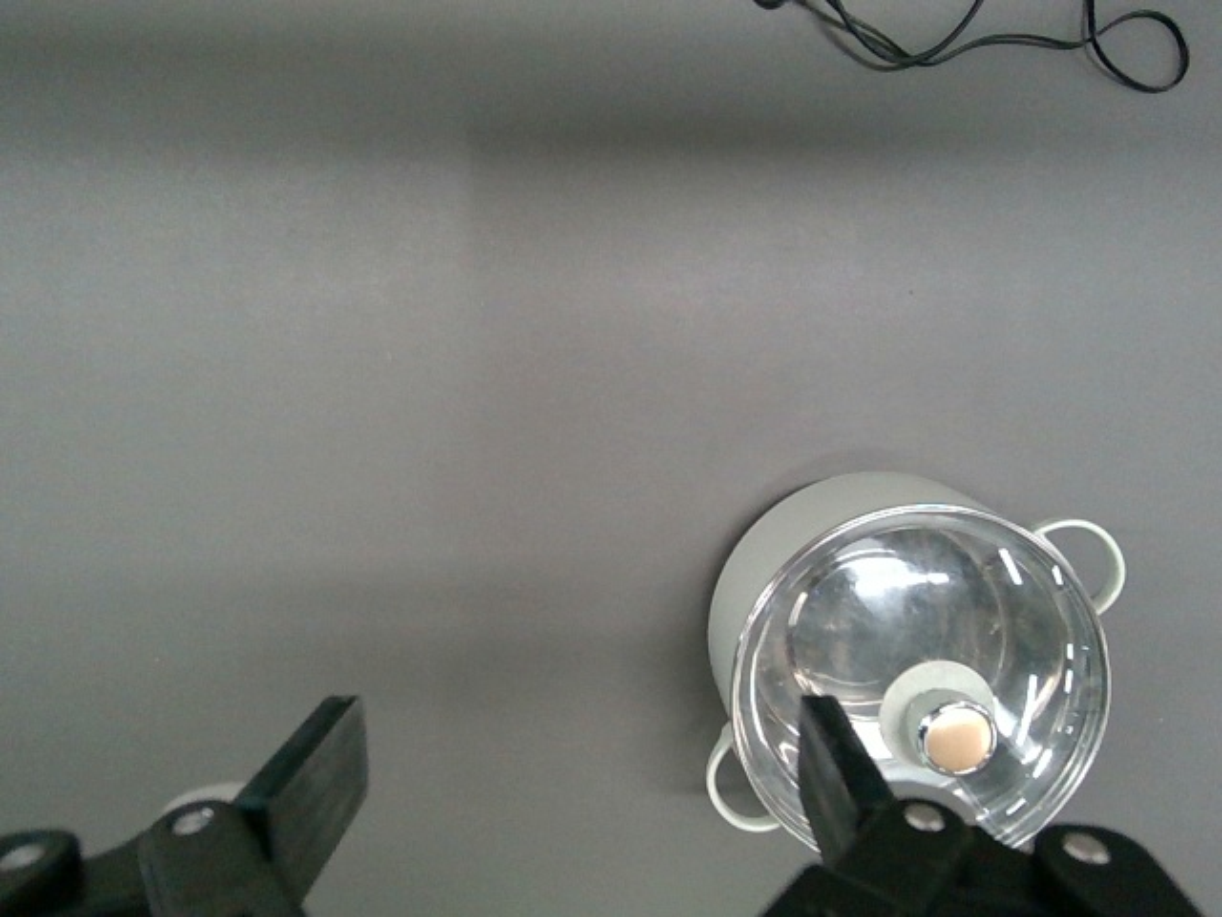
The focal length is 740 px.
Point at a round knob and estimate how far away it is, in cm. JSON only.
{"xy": [957, 734], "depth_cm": 40.7}
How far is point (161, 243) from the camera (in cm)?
56.1
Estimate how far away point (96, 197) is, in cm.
55.7
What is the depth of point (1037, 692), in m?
0.516
